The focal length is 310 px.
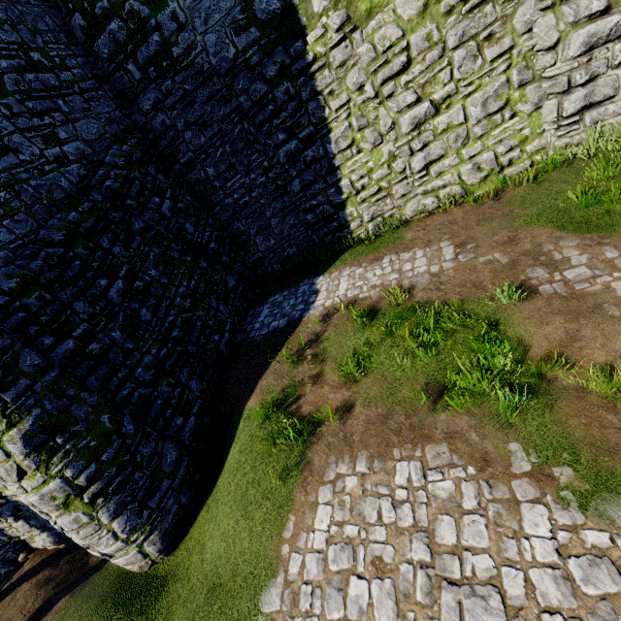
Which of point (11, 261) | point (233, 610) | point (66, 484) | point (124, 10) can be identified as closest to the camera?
point (233, 610)

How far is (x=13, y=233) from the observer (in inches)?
252

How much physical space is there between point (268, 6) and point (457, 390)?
1018 cm

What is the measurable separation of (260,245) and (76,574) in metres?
9.95

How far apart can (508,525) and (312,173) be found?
30.8 feet

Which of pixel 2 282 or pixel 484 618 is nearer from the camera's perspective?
pixel 484 618

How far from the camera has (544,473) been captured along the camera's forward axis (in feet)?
12.6

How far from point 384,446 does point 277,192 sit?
8.35 m

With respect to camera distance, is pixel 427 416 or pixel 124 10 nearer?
pixel 427 416

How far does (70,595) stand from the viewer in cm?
652

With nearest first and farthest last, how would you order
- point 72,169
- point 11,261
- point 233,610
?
1. point 233,610
2. point 11,261
3. point 72,169

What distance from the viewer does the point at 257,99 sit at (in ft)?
29.7

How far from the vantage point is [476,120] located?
8.06m

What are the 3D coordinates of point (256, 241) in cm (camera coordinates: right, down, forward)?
(-189, -244, 1091)

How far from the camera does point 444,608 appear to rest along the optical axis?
339 cm

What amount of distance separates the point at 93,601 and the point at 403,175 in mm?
12198

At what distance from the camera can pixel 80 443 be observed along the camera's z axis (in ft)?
17.6

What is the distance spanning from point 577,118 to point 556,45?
1708 mm

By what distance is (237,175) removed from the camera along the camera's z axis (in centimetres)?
1028

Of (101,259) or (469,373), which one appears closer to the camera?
(469,373)

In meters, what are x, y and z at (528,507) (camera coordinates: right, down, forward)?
(2.57, 2.33, 3.66)

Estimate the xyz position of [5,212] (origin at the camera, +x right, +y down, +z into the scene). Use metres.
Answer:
(-6.27, -2.02, 6.38)

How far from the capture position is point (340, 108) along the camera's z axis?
8.74 m
